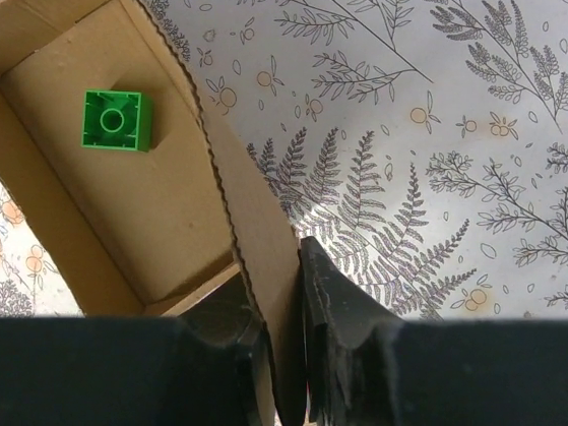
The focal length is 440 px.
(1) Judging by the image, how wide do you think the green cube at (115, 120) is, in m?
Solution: Best guess: 0.037 m.
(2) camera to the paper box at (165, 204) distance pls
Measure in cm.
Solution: It's about 26.6 cm away.
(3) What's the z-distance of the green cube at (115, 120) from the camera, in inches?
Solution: Roughly 10.0 in.
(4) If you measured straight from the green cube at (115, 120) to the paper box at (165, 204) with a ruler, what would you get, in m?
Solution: I get 0.057 m.
